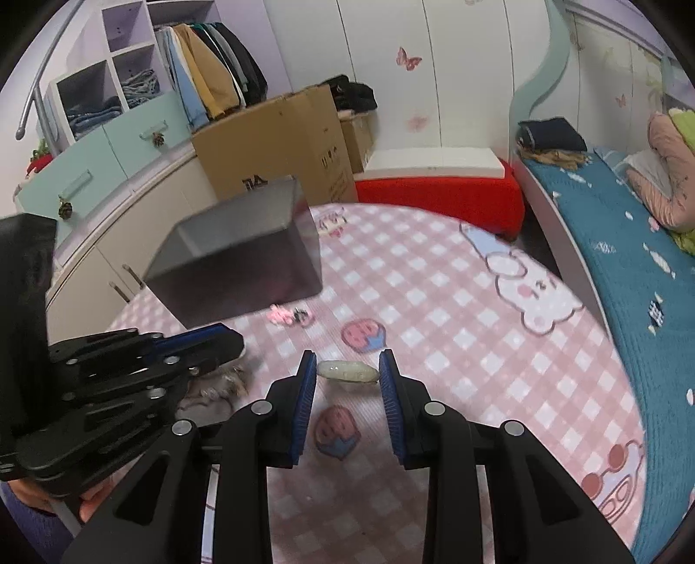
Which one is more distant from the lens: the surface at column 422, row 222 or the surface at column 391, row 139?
surface at column 391, row 139
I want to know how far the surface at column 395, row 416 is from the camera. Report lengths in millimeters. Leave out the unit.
81
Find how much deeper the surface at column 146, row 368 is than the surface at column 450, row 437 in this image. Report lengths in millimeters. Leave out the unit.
32
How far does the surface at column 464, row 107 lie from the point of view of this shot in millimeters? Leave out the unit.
1017
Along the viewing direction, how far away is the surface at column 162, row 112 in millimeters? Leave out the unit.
662
